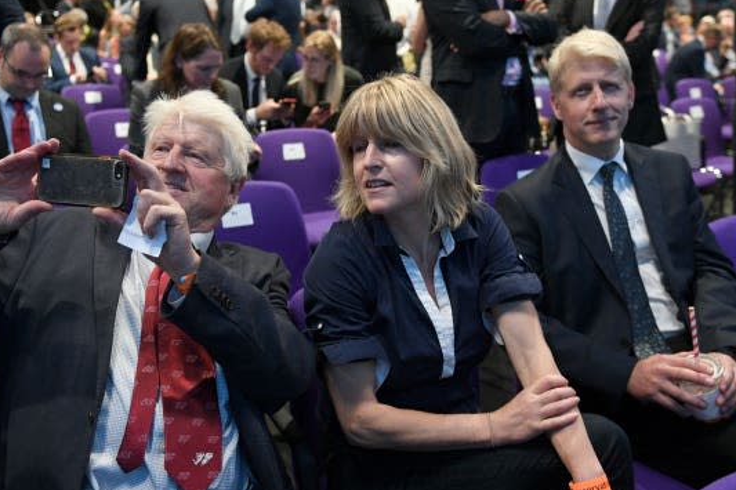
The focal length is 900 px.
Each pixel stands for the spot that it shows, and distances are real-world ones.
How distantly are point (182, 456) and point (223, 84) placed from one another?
2754 mm

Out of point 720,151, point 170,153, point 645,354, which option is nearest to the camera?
point 170,153

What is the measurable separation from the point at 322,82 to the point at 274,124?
0.36 meters

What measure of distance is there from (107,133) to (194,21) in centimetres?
123

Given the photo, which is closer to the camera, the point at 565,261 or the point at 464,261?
the point at 464,261

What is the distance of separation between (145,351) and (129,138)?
2485mm

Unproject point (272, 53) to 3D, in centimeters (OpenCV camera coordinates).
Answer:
(-51, -104, 484)

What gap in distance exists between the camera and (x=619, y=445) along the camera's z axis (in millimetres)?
1747

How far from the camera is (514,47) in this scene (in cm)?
410

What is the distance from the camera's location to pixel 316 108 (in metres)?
4.62

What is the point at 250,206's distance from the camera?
9.65 feet

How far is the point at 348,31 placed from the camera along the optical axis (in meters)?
5.42

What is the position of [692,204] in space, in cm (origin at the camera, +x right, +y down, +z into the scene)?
(85, -10, 238)

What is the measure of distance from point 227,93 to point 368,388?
8.52 ft

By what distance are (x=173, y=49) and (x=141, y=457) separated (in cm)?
273

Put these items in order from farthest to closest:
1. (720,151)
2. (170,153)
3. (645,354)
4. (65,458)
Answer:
1. (720,151)
2. (645,354)
3. (170,153)
4. (65,458)

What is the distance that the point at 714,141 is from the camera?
5924 millimetres

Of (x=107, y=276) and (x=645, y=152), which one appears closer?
(x=107, y=276)

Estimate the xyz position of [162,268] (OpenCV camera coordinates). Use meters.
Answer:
(-0.36, 0.04, 1.57)

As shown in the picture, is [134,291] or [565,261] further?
[565,261]

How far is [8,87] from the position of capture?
12.0ft

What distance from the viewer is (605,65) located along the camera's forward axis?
93.7 inches

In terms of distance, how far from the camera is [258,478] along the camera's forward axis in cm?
166
